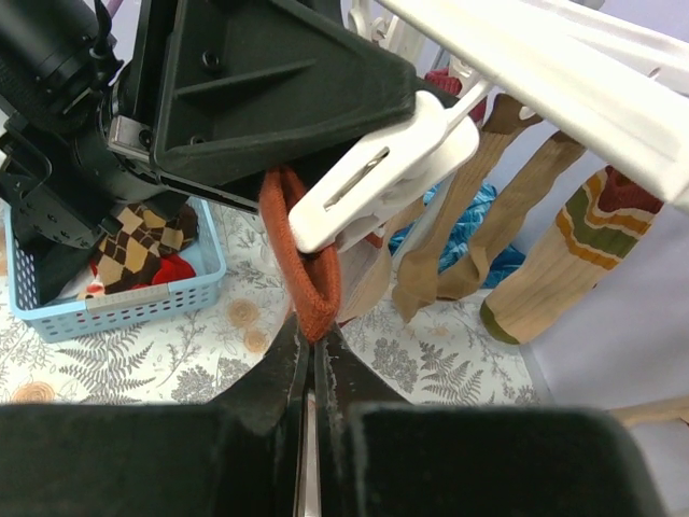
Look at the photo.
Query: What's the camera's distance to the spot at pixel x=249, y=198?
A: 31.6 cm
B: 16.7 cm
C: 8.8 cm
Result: B
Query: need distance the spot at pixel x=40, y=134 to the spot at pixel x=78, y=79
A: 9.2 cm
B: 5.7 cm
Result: B
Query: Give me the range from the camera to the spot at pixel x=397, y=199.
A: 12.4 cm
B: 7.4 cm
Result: A
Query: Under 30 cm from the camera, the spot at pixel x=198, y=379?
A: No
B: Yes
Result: A
